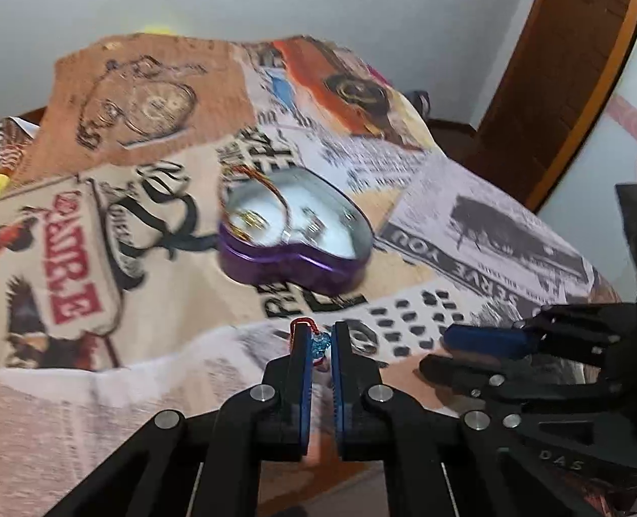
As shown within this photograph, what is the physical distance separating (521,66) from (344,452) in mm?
2271

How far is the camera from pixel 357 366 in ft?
0.298

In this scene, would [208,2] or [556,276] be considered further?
[208,2]

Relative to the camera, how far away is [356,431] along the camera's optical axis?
6.8 centimetres

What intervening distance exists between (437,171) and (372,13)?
4.537 ft

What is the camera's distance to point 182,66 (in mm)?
466

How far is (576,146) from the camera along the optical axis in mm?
801

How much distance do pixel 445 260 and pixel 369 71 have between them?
2.107ft

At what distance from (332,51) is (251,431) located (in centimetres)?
81.8

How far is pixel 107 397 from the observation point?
0.428 feet

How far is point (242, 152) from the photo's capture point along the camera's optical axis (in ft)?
0.902

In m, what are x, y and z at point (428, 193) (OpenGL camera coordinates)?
(0.116, 0.069, -0.310)

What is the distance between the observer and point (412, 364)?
17.3 cm

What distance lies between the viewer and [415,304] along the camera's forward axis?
206 millimetres

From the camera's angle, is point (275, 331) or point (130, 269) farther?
point (130, 269)

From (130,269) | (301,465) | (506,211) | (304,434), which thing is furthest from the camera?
(506,211)

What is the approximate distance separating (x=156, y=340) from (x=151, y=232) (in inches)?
4.05

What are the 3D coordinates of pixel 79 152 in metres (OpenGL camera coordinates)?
(-0.360, 0.157, -0.343)

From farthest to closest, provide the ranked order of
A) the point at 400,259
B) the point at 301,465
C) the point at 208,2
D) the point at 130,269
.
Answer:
1. the point at 208,2
2. the point at 400,259
3. the point at 130,269
4. the point at 301,465

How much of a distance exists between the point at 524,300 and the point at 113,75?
670mm

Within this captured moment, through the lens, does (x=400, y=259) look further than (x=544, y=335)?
Yes

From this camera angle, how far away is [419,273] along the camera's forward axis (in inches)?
8.89

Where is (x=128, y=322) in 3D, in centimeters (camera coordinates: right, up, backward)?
(-11.9, -4.0, -16.5)
